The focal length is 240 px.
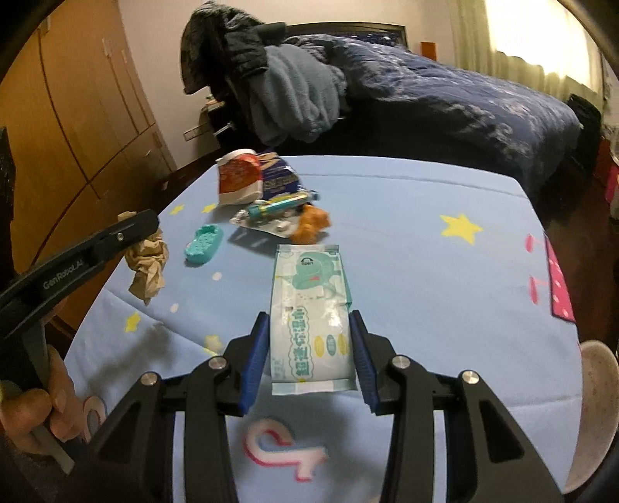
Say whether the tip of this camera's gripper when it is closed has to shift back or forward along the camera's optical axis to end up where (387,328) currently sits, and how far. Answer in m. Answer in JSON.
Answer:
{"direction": "forward", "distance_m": 0.030}

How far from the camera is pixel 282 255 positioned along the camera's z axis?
0.500 ft

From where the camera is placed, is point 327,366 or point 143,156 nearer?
point 327,366

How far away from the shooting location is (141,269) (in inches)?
5.36

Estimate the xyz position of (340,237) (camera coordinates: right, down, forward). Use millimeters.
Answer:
(29, -19, 231)

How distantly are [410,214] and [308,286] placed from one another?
0.161 meters

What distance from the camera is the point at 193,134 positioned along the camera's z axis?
1.724m

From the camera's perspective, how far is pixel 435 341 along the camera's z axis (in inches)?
5.65

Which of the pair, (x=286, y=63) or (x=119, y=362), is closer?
(x=119, y=362)

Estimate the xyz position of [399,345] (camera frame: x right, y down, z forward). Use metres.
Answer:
(0.061, 0.061, 0.149)

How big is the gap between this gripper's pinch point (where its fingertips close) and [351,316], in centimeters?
2.6

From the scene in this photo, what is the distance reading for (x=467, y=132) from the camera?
1.348ft

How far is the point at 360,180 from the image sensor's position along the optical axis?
0.296 metres

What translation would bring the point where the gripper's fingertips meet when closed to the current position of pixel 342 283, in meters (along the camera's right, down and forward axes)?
(0.017, -0.022, 0.005)

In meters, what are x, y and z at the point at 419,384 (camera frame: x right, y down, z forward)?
(0.034, 0.040, 0.062)

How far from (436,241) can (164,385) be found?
0.230 meters

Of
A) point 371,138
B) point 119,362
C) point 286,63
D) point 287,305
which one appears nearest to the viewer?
point 287,305

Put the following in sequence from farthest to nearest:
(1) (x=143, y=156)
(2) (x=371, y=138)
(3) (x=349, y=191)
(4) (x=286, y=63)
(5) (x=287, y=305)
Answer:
(1) (x=143, y=156)
(2) (x=371, y=138)
(4) (x=286, y=63)
(3) (x=349, y=191)
(5) (x=287, y=305)

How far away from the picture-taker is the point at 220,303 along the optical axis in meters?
0.202

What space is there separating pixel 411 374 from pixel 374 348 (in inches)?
0.82

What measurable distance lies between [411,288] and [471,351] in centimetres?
7.1

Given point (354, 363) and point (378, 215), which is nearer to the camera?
point (354, 363)

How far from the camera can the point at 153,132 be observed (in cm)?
126.4

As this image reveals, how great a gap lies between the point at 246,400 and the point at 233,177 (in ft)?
0.907

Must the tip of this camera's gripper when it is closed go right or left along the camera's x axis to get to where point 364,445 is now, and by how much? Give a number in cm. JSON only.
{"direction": "right", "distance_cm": 3.2}

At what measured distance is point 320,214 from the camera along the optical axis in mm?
227

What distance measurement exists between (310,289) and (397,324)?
0.075 m
